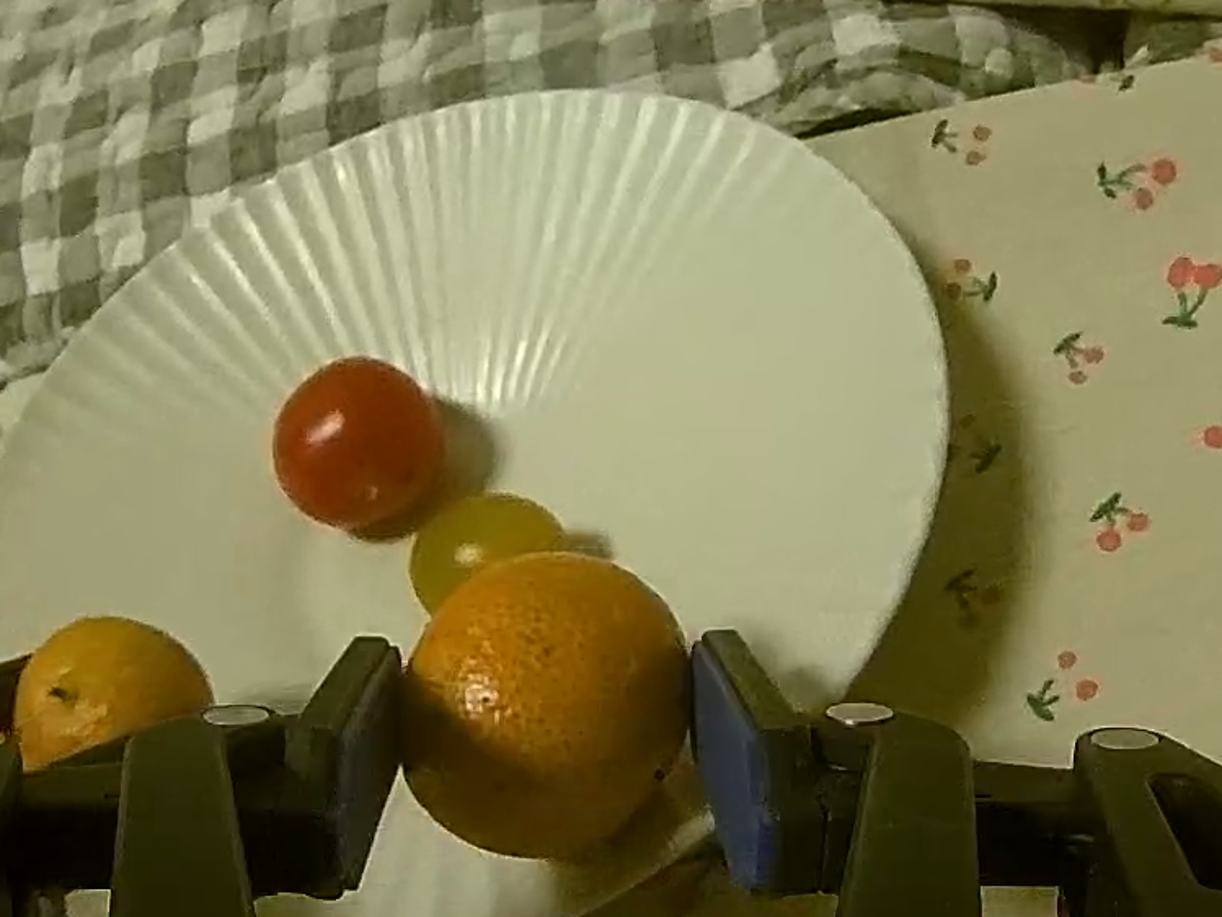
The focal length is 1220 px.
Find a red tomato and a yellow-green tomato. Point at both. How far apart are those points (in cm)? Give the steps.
Red tomato: pixel (359, 438), depth ≈ 24.5 cm
Yellow-green tomato: pixel (467, 519), depth ≈ 22.5 cm
Difference across the image ≈ 2.7 cm
Depth difference = 24.5 - 22.5 = 2.0 cm
Total distance = √(difference across the image² + depth difference²) = √(2.7² + 2.0²) = 3.4 cm
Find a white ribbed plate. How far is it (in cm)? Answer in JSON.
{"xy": [686, 341], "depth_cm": 24.9}
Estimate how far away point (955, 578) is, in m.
0.21
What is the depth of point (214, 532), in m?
0.27
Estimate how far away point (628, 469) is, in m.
0.24
